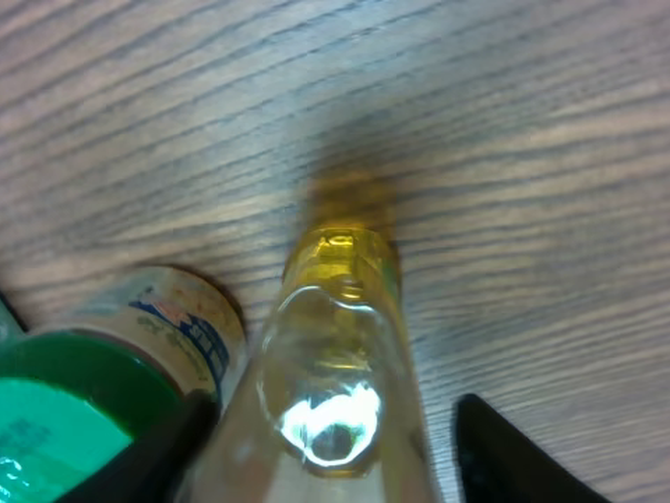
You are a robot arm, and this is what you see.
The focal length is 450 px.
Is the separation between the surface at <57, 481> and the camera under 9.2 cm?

Nope.

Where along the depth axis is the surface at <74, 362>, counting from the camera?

11.6 cm.

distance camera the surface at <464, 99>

15.8 cm.

